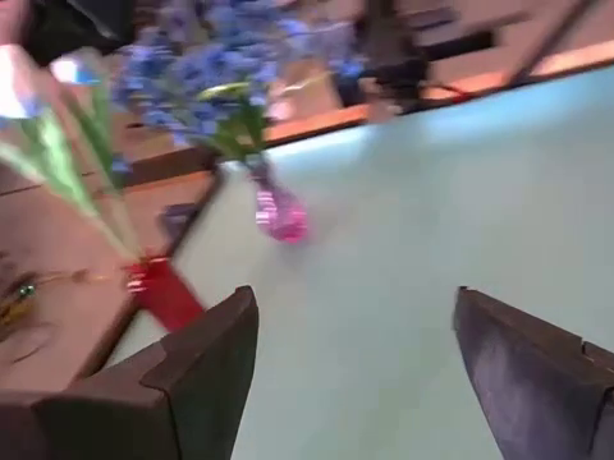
Checking: how far is the red vase from my camera right now?
42.9cm.
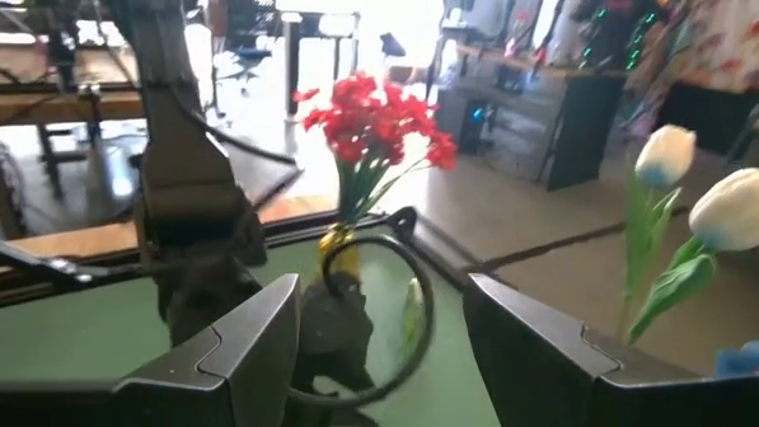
Checking: how far is the leaf @ x=682, y=280 from my camera right now?
23.8cm.
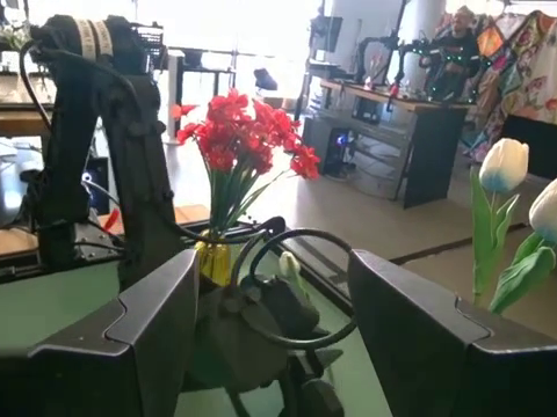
Checking: how far is the leaf @ x=526, y=273 from my camera right now?
23.2cm.
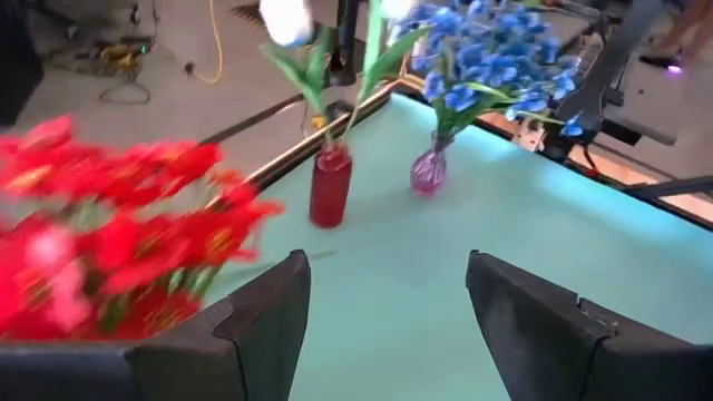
Checking: how far is the white tulip @ x=287, y=29 from my camera right now?
28.8cm.
